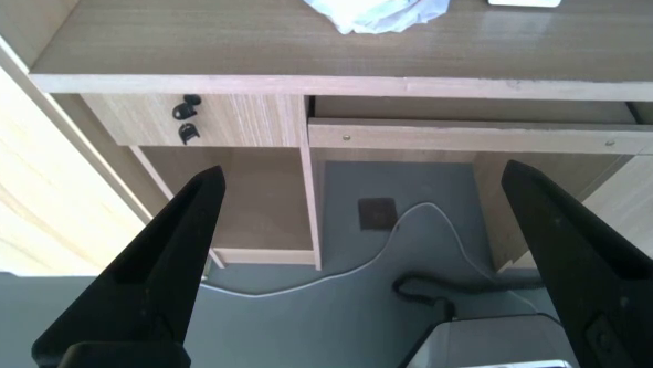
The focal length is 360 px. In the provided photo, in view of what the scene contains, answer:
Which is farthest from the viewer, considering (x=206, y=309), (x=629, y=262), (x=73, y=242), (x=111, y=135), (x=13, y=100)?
(x=206, y=309)

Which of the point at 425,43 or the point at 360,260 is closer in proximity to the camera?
the point at 425,43

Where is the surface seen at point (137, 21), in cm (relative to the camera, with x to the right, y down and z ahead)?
(-23.9, -20.5, 45.5)

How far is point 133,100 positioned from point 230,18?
0.159 metres

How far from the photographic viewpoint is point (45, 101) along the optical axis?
17.07 inches

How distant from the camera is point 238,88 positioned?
40.9 centimetres

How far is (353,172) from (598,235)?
1.010 metres

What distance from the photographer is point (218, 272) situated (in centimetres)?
95.9

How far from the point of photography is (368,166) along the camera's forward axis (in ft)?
3.647

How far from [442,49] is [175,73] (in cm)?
30.6

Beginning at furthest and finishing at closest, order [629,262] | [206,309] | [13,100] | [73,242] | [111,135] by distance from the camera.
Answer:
[206,309] → [73,242] → [111,135] → [13,100] → [629,262]

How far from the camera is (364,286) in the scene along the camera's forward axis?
91.5 centimetres

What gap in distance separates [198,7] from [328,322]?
715 mm

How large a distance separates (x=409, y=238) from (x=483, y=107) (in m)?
0.559

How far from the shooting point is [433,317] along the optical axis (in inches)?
34.52

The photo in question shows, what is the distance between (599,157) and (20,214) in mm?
1019

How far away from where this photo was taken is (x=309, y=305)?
2.948ft

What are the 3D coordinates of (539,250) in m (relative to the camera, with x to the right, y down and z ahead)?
(0.062, 0.019, 0.104)

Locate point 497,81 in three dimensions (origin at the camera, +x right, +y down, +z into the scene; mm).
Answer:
(188, -113, 396)

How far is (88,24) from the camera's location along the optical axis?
450mm

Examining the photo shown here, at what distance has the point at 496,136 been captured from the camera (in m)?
0.491

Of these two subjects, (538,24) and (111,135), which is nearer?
(538,24)

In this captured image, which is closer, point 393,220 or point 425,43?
point 425,43
